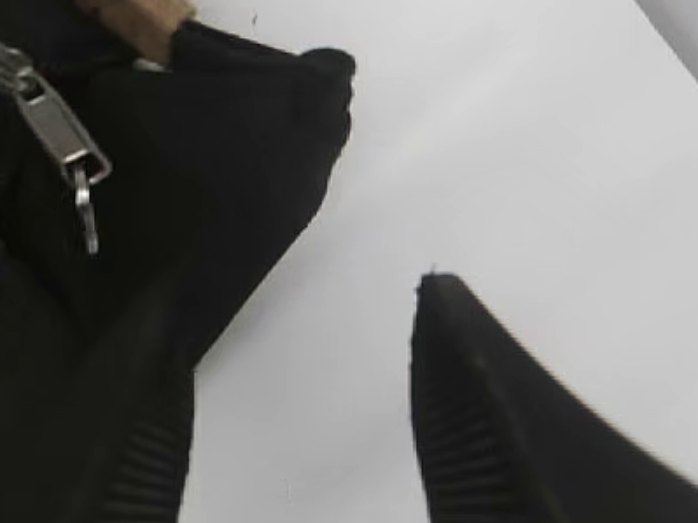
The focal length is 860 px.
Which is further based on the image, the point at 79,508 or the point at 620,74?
the point at 620,74

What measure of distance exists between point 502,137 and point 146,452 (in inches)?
12.06

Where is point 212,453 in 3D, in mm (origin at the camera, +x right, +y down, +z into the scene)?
(-52, 72, 333)

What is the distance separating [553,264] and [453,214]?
0.160 feet

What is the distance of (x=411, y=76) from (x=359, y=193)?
0.189 ft

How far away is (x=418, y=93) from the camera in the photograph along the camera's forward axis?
36.7cm

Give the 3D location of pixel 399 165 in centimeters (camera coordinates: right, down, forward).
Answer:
(2.2, -4.1, 36.1)

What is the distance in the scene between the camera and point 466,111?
0.371 metres

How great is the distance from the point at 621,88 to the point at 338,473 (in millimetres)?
210

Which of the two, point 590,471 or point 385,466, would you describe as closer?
point 590,471

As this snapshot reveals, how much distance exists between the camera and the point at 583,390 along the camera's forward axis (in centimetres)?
37.2

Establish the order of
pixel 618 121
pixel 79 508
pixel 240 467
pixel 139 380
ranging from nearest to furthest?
pixel 79 508, pixel 139 380, pixel 240 467, pixel 618 121

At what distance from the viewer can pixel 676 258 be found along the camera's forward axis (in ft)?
1.272

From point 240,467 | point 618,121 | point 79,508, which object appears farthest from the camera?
point 618,121

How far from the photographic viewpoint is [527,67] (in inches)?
14.98

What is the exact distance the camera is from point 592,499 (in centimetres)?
7.3

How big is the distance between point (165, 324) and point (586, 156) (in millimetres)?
312

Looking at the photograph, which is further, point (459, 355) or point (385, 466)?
point (385, 466)

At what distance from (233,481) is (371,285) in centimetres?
9.2

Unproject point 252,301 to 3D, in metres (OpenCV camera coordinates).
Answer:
(-0.038, 0.016, 0.342)

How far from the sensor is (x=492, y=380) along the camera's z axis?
0.093 m

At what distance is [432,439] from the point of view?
4.44 inches

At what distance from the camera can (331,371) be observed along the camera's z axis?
34.7cm
